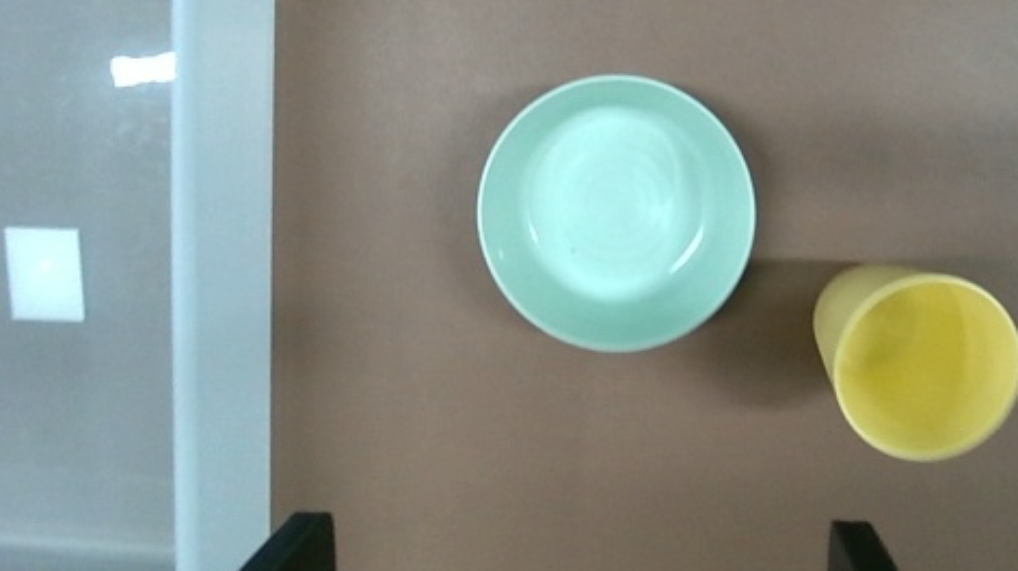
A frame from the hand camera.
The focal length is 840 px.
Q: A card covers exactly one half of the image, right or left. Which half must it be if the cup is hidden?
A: Right.
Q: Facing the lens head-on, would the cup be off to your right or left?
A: Left.
